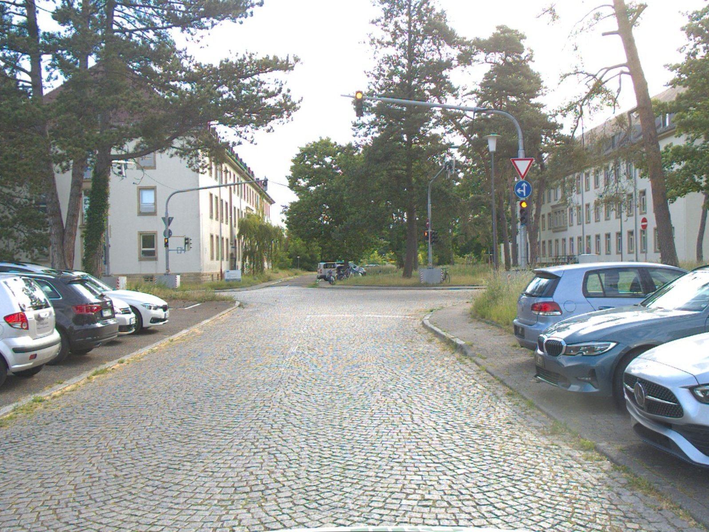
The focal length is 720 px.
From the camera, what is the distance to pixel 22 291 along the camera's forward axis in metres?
10.4

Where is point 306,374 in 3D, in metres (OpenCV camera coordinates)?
(-0.69, 1.47, 10.24)

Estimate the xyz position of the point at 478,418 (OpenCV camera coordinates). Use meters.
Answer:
(1.29, 1.51, 7.41)

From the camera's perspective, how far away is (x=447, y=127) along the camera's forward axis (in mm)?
48535

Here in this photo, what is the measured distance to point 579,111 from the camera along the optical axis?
90.3 feet

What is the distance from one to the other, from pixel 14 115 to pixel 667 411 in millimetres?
23268

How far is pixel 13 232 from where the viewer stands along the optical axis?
4992 cm

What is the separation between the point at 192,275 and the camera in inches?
2279

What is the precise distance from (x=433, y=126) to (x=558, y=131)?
11.3 metres

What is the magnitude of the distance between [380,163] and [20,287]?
44.9m

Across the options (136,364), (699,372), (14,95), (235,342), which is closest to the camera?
(699,372)

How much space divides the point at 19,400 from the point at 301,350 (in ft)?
17.3

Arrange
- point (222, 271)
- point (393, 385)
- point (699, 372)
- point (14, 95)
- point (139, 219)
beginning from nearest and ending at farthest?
point (699, 372) < point (393, 385) < point (14, 95) < point (139, 219) < point (222, 271)

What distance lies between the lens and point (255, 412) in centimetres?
760

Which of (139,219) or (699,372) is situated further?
(139,219)

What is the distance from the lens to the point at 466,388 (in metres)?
9.07

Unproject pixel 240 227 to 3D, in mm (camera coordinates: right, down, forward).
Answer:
(-12179, -3961, 76640)

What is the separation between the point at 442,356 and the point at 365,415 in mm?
5113

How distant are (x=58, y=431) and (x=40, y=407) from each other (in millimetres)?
1780

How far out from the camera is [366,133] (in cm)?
5501

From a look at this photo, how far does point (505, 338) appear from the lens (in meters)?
13.7

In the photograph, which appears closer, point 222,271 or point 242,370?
point 242,370
